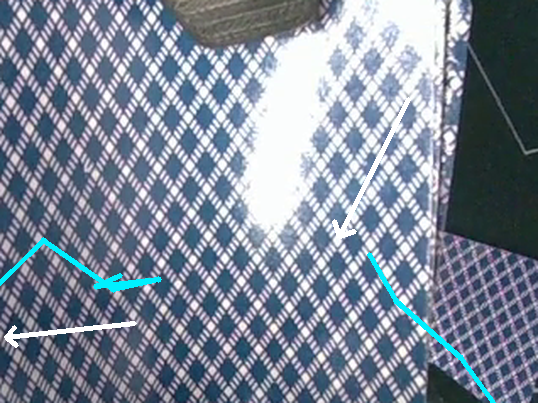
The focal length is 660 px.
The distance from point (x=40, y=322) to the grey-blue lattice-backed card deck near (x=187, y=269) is 17 mm.
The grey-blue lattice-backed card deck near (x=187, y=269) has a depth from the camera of 72 mm.
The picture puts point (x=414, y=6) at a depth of 69 mm.
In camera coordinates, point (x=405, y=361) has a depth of 78 mm.
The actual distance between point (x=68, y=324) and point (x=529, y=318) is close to 143 mm.
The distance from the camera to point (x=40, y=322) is 70 mm.
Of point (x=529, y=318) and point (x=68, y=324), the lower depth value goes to point (x=68, y=324).
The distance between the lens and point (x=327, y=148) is 71 mm.
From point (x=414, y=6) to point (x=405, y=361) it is 39 mm.
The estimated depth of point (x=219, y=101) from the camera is 69 mm.
